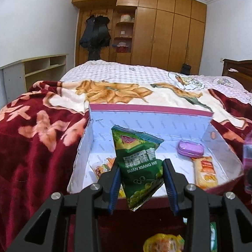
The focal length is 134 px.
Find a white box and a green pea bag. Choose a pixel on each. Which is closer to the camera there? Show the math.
White box: at (147, 120), depth ≈ 27.6 cm
Green pea bag: at (139, 163), depth ≈ 10.0 cm
Depths: 10.0 < 27.6
Answer: green pea bag
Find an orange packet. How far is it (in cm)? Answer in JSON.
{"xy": [206, 170], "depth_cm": 21.1}
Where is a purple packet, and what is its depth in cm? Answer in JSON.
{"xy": [190, 148], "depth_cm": 26.2}
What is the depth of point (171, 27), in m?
2.22
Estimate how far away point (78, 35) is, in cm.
249.2
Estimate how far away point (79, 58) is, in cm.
284.9
